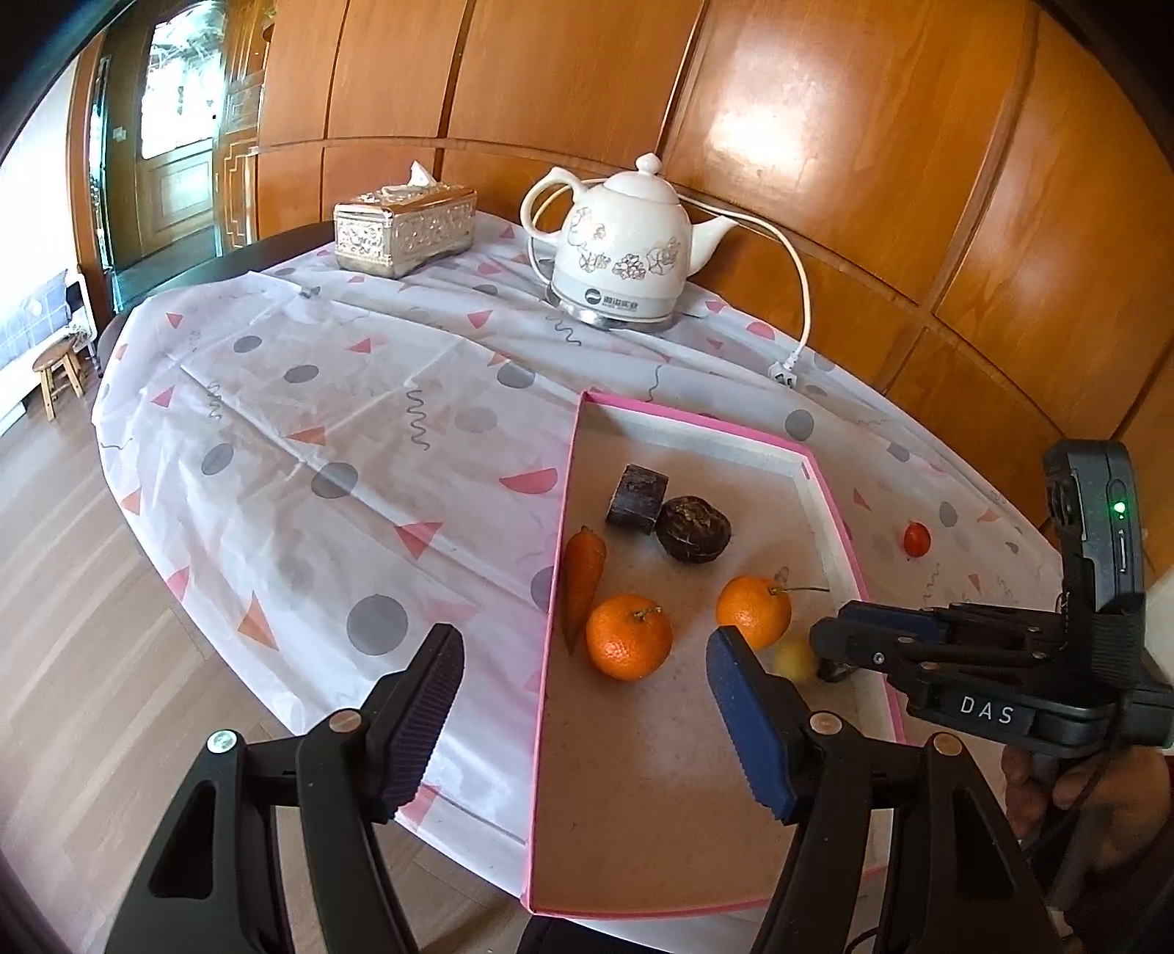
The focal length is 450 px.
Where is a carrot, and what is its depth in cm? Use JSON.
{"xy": [585, 555], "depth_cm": 22.4}
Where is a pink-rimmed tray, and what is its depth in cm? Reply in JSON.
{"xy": [646, 823], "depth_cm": 15.9}
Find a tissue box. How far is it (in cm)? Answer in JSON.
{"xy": [397, 227], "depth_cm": 42.0}
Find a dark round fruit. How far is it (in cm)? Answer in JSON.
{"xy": [690, 528], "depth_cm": 24.8}
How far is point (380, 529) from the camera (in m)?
0.231
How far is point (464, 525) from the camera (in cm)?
24.6
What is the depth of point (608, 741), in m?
0.182
